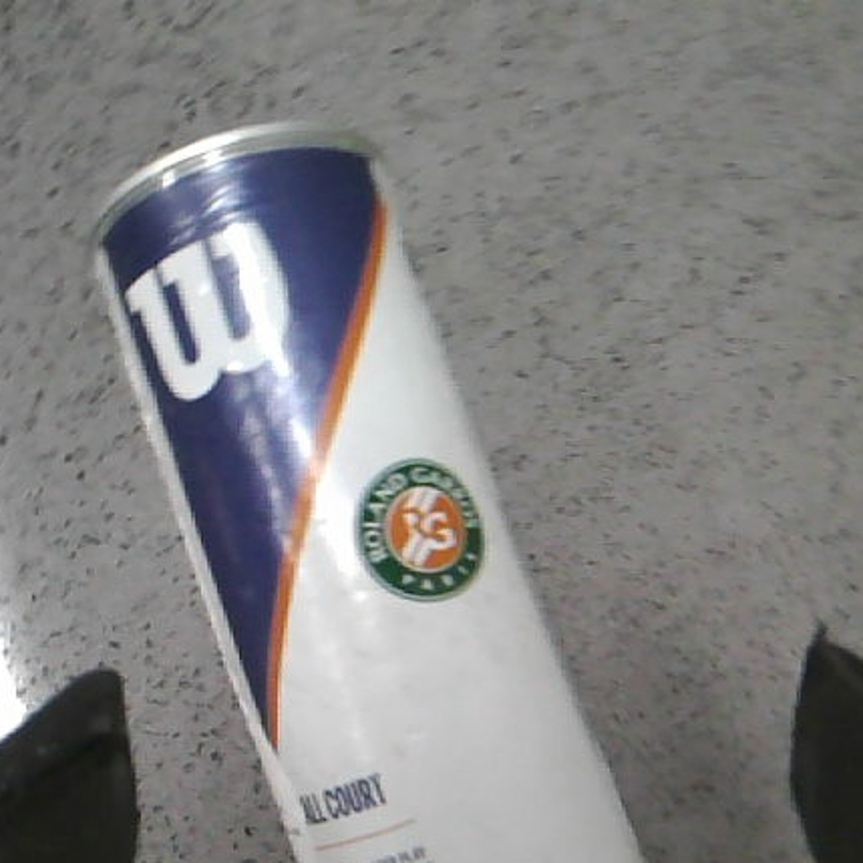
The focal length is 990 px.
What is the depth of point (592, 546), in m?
0.289
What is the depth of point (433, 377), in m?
0.208
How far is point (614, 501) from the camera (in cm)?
29.4
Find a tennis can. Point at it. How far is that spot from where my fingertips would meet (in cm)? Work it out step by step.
Where the fingertips would meet: pixel (471, 731), depth ≈ 11.7 cm
Tennis can: pixel (441, 779), depth ≈ 19.1 cm
Ahead = object depth - fingertip depth = 19.1 - 11.7 = 7.4 cm
Right of the fingertips ≈ -0.4 cm
Down from the fingertips ≈ 3.0 cm
Total distance = √(ahead² + right² + down²) = √(7.4² + (-0.4)² + 3.0²) = 8.0 cm
